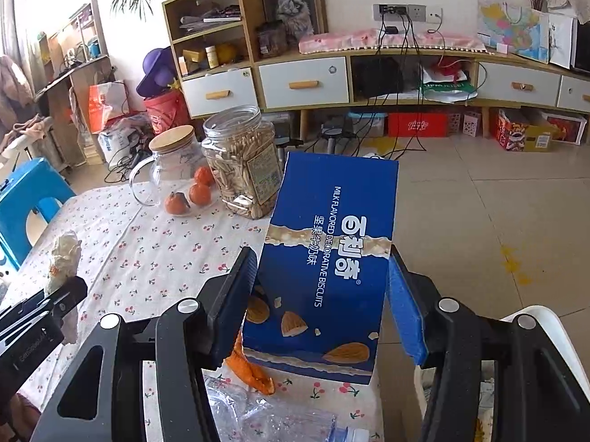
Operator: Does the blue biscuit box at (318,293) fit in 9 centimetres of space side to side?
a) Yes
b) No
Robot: a
